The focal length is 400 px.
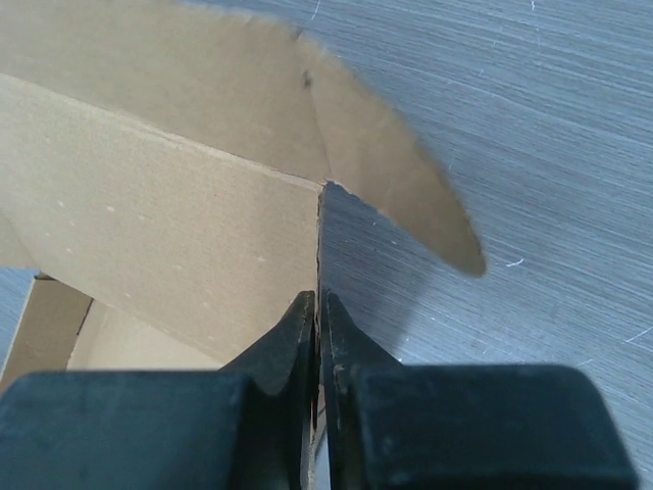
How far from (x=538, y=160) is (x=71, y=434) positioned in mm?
321

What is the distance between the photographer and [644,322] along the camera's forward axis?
10.59 inches

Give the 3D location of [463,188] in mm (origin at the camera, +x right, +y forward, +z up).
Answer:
(107, 301, 46)

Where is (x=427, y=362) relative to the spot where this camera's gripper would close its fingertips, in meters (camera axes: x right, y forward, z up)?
(0.083, 0.156, -0.069)

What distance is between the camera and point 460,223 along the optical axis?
30.0 centimetres

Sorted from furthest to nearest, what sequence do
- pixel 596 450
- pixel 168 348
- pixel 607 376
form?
pixel 168 348
pixel 607 376
pixel 596 450

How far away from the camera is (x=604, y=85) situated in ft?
0.91

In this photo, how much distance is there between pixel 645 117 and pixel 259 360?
0.32 meters

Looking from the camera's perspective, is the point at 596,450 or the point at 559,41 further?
the point at 559,41

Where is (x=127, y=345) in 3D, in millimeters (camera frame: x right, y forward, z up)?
(-181, 372, -90)

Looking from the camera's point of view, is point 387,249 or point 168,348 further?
point 168,348

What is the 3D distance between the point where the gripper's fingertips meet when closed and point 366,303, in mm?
174

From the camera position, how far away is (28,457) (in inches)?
1.20

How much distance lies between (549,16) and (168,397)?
35.9 centimetres

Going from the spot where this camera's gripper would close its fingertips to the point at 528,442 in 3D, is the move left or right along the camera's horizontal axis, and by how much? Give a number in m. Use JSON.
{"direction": "right", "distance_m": 0.018}

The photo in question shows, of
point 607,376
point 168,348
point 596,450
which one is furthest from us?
point 168,348

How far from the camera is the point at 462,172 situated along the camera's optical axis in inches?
11.86

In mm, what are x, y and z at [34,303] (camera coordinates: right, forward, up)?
(-240, 332, -45)

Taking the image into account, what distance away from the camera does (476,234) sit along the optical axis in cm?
29.8

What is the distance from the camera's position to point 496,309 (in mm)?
293

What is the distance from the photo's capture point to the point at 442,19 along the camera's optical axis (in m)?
0.31

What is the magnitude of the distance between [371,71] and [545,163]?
0.15 m

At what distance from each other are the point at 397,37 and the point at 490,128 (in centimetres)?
10.3

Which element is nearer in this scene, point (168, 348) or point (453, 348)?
point (453, 348)

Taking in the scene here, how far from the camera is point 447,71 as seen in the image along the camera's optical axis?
1.000 ft

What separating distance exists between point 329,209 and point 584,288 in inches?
7.64

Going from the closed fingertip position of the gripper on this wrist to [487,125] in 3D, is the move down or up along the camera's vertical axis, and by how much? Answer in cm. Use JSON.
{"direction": "up", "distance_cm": 11.1}
